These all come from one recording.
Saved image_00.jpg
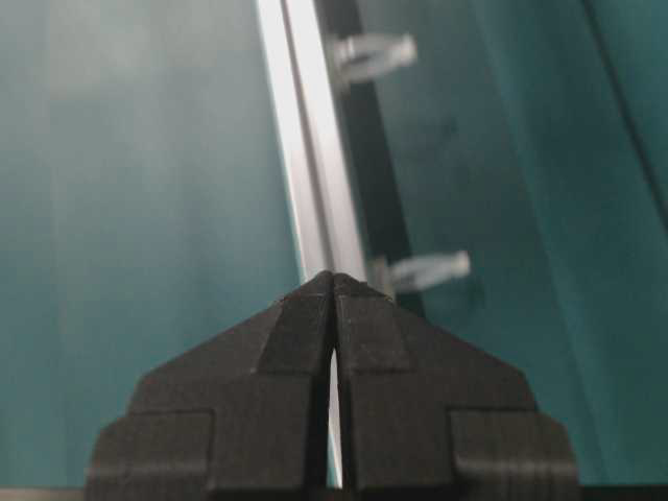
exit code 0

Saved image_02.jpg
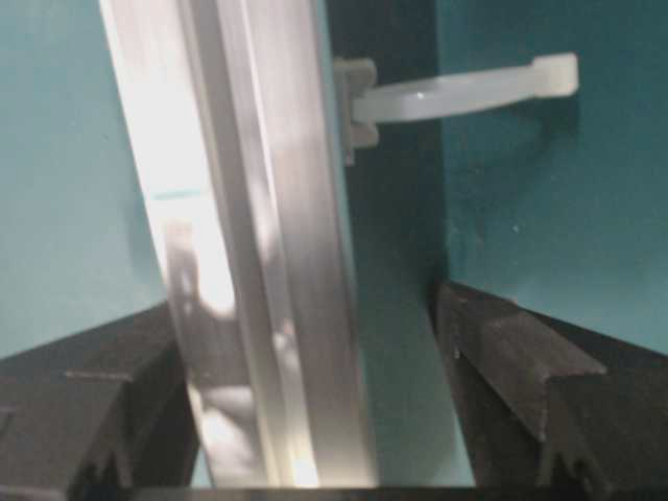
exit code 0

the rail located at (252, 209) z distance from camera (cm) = 10.9
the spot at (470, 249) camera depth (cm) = 16.3
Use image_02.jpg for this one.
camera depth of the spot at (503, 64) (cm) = 14.4
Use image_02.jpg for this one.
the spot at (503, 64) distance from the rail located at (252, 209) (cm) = 6.9
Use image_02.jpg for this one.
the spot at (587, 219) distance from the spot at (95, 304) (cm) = 12.2
